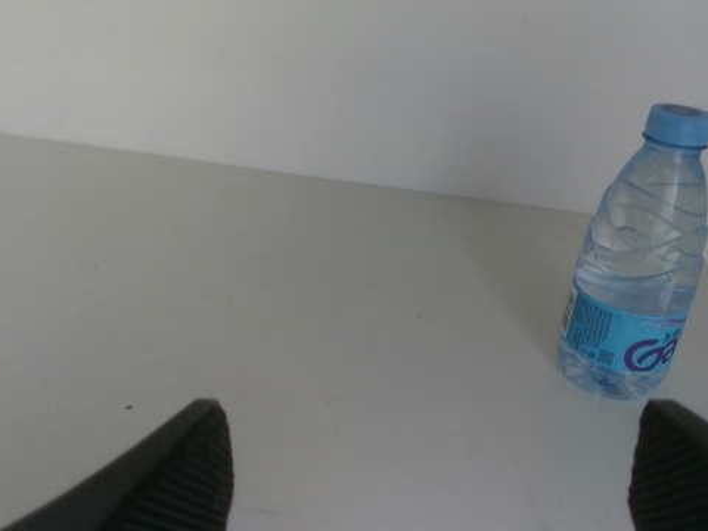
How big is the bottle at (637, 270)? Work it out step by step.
Actual span ~ 16.3 cm
Opposite edges: (599, 394), (689, 107)
Apparent span = sqrt((689 - 599)**2 + (394 - 107)**2) = 301 px
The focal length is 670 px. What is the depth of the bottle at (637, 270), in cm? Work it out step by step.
Distance from the camera = focal length * actual span / apparent span = 670 * 16.3 / 301 = 36.3 cm
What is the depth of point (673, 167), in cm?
33.0
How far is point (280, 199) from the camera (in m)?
0.604
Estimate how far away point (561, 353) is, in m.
0.402
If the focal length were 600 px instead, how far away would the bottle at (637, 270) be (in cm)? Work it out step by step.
Distance from the camera = focal length * actual span / apparent span = 600 * 16.3 / 301 = 32.5 cm
